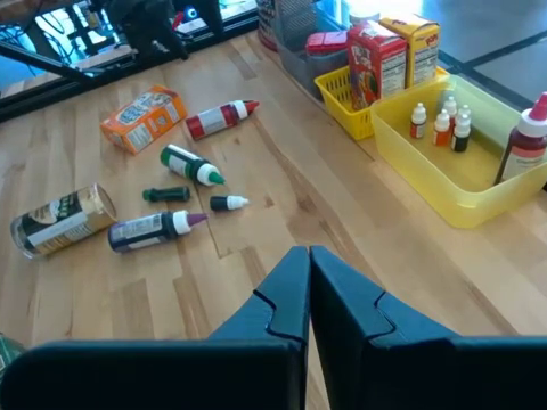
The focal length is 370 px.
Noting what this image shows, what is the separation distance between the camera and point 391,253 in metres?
0.387

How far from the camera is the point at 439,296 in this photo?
13.63 inches

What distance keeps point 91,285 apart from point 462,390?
47.1 centimetres

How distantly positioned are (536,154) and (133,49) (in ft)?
2.554

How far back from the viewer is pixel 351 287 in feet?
0.254

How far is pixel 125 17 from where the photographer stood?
17.74 inches

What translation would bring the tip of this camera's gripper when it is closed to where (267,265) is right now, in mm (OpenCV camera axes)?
(-19, 49, 298)

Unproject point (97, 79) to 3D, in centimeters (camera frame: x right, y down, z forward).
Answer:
(-37.6, -26.9, 78.8)

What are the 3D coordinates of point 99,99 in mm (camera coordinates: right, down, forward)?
(-356, -216, 756)

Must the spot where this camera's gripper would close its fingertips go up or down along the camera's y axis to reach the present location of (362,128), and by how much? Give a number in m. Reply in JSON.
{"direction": "up", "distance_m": 0.121}

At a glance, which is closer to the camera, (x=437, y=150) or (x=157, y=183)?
(x=437, y=150)

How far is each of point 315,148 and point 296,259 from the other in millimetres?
440

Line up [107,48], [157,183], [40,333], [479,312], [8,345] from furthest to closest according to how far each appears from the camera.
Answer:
[107,48] > [157,183] > [40,333] > [8,345] > [479,312]

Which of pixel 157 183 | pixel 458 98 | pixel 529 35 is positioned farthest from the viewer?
pixel 529 35

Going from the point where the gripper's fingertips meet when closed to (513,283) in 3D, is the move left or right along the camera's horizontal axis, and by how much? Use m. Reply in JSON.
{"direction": "right", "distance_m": 0.212}

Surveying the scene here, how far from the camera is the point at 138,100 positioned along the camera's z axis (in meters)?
0.625

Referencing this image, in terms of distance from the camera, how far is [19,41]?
28.74 inches

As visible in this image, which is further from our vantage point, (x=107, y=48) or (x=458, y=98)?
(x=107, y=48)

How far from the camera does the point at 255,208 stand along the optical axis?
18.44 inches

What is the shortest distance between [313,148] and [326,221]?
133 millimetres

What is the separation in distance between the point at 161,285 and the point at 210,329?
0.086 m

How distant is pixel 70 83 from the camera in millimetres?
795

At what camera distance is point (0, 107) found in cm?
78.5

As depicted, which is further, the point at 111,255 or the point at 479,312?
the point at 111,255

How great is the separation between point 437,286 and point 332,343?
31.0cm

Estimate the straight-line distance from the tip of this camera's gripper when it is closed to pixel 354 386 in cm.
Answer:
4.5

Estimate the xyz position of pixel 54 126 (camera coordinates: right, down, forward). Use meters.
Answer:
(-0.425, -0.151, 0.716)
